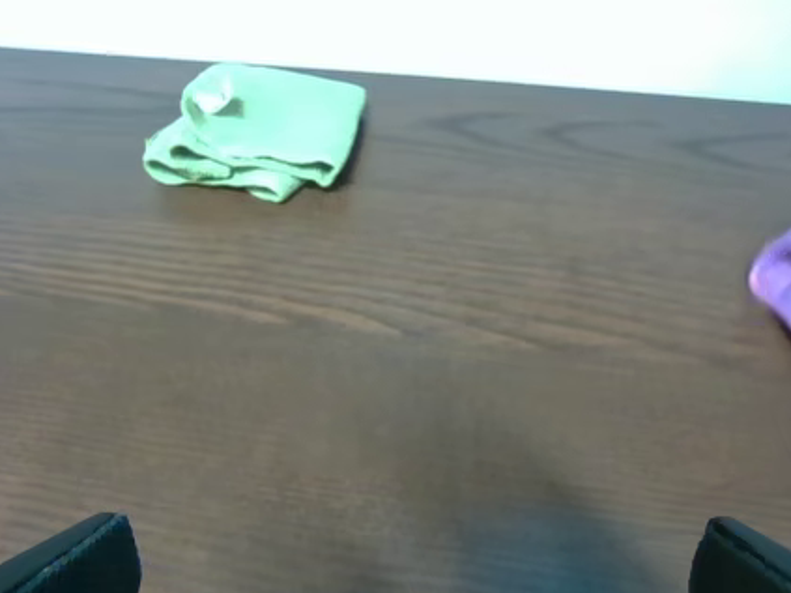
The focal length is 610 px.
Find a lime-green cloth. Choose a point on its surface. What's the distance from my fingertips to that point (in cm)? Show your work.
Where the fingertips would meet: pixel (404, 549), depth ≈ 9.5 cm
Lime-green cloth: pixel (262, 133), depth ≈ 42.4 cm
Forward = object depth - fingertip depth = 42.4 - 9.5 = 32.9 cm
Right of the fingertips ≈ -10.2 cm
Down from the fingertips ≈ -17.4 cm
Distance = sqrt(forward^2 + right^2 + down^2) = sqrt(32.9^2 + (-10.2)^2 + (-17.4)^2) = 38.6 cm
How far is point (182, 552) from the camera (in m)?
0.23
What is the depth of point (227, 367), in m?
0.30
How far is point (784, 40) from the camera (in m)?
0.53
